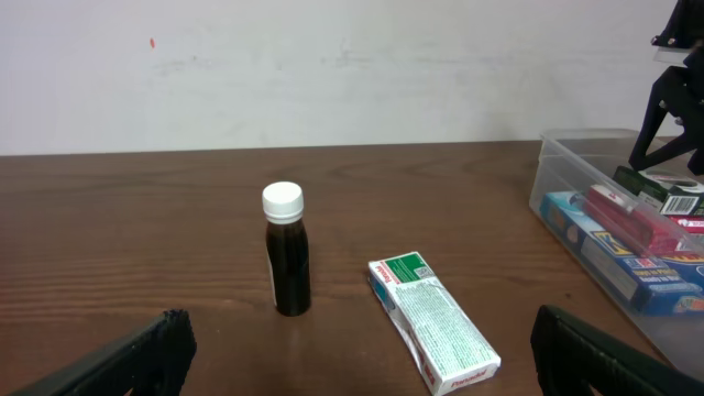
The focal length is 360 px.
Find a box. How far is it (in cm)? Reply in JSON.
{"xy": [458, 361], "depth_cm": 24.1}
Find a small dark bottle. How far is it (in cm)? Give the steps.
Pixel: (282, 196)
Edge pixels: (268, 250), (307, 246)
Apparent span = √((307 − 268)² + (250 − 246)²) = 39 px
Actual span ≈ 3.0 cm
Depth = focal length × actual span / apparent span = 360 × 3.0 / 39 = 27.7 cm
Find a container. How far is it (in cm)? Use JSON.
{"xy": [656, 293], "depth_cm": 27.7}
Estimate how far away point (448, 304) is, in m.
0.282
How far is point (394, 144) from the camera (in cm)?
62.8
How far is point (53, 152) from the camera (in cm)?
57.4
